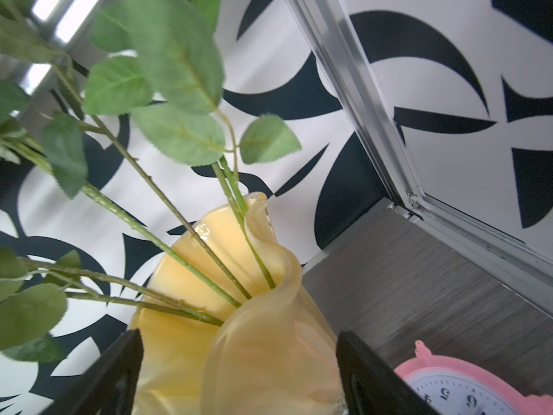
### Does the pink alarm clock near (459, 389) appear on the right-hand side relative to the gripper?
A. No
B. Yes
B

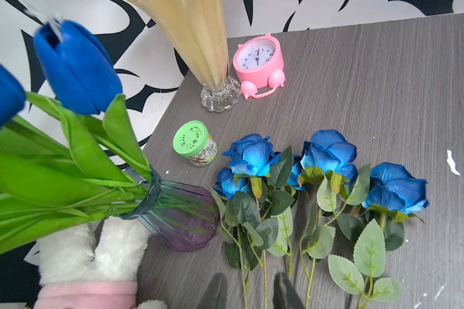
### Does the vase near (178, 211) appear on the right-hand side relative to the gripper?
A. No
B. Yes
A

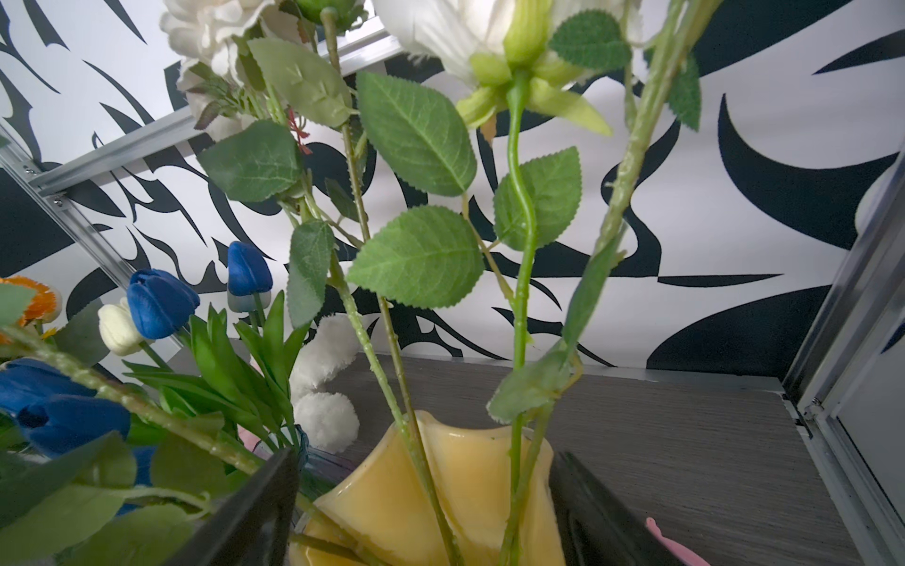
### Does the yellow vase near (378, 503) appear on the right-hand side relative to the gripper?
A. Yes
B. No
B

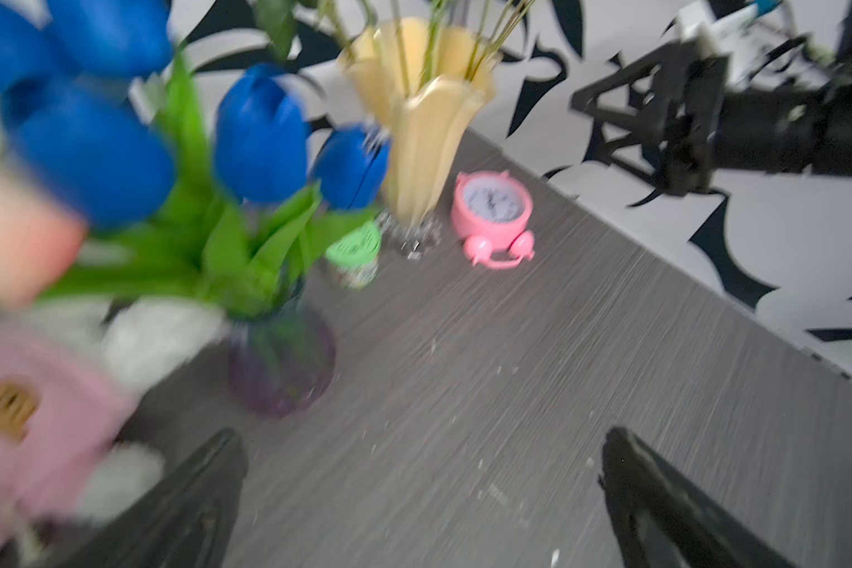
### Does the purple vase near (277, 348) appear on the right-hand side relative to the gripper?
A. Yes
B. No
B

